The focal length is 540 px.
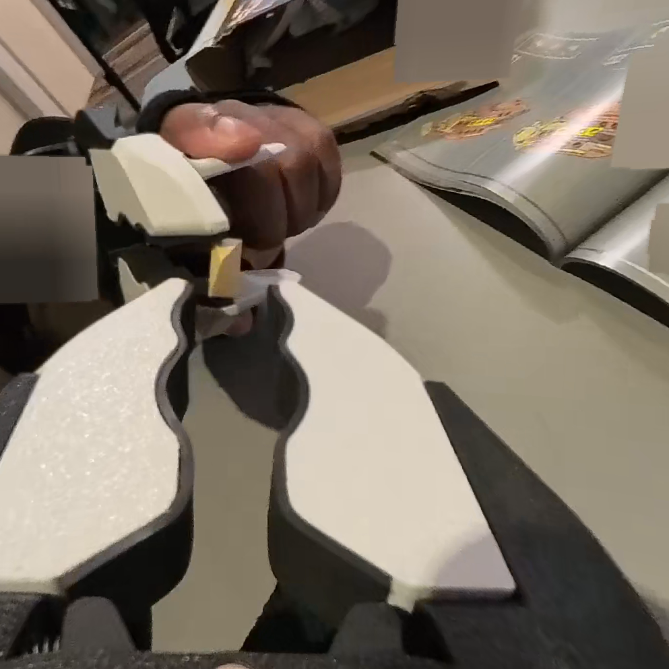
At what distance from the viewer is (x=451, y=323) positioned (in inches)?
11.67

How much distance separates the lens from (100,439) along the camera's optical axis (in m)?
0.077

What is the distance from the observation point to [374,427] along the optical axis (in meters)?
0.089

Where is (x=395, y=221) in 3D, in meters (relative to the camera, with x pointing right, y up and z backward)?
(0.034, 0.073, -0.357)

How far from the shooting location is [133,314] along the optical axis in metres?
0.105

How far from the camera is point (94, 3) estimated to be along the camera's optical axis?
13.940 ft

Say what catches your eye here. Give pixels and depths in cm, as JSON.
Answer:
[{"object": "table", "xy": [532, 374], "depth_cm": 26.4}]

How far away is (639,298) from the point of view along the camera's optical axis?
0.871 ft

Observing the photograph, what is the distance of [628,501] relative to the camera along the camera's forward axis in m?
0.223

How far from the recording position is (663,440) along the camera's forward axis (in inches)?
9.07
